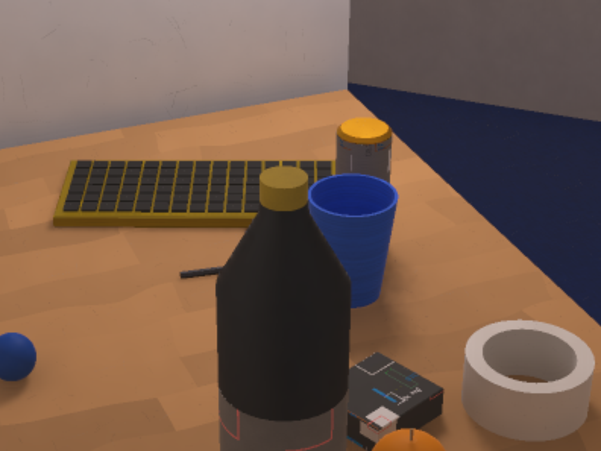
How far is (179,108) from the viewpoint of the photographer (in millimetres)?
1652

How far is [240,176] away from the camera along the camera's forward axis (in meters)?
1.469

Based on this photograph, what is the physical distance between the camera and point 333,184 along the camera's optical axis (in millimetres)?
1282

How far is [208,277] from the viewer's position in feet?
4.337

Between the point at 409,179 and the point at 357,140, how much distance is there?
224mm

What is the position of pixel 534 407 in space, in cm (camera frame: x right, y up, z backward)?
(18.5, -14.5, -109.6)

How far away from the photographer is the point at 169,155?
1546 millimetres

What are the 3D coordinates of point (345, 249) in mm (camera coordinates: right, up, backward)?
(40, -22, -1237)

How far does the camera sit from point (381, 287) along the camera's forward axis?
1.309 metres

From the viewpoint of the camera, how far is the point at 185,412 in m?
1.137

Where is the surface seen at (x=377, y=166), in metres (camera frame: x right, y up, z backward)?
(0.072, 0.056, -1.300)

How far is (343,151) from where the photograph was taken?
129.8 centimetres

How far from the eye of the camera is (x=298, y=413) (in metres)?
0.880
